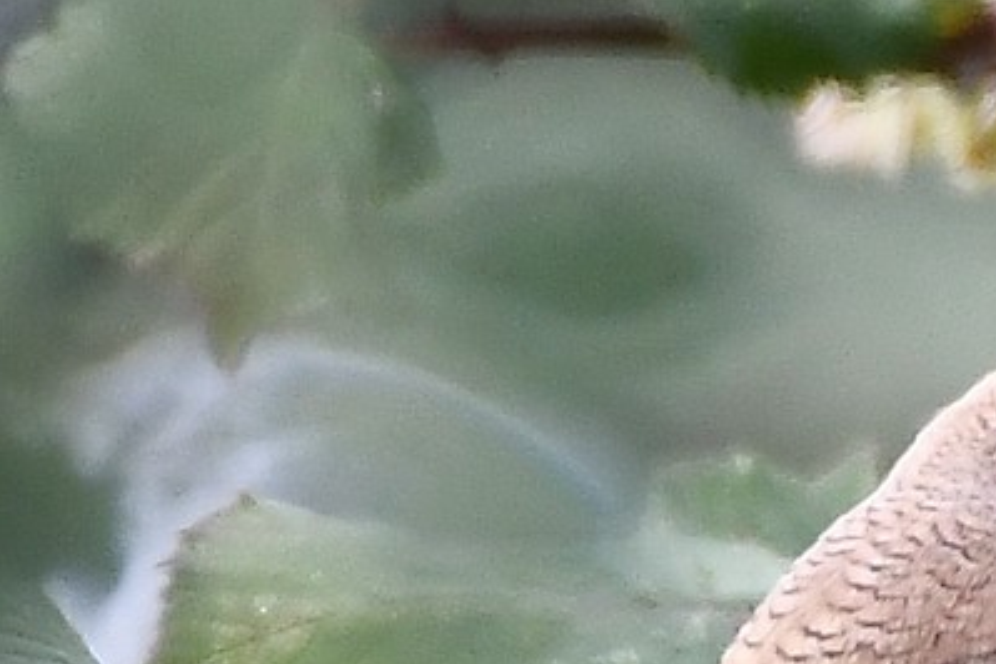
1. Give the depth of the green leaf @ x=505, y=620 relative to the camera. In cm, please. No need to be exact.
82 centimetres
